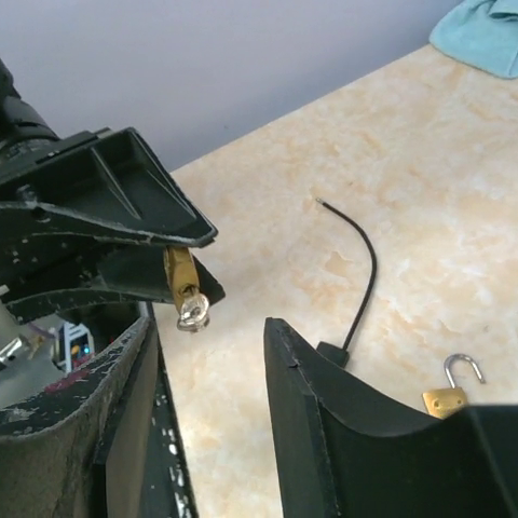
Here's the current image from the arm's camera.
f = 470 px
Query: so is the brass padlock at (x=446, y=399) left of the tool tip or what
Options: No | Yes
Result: No
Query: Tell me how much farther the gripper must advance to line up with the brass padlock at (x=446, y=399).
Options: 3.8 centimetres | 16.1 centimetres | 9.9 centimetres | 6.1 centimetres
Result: 9.9 centimetres
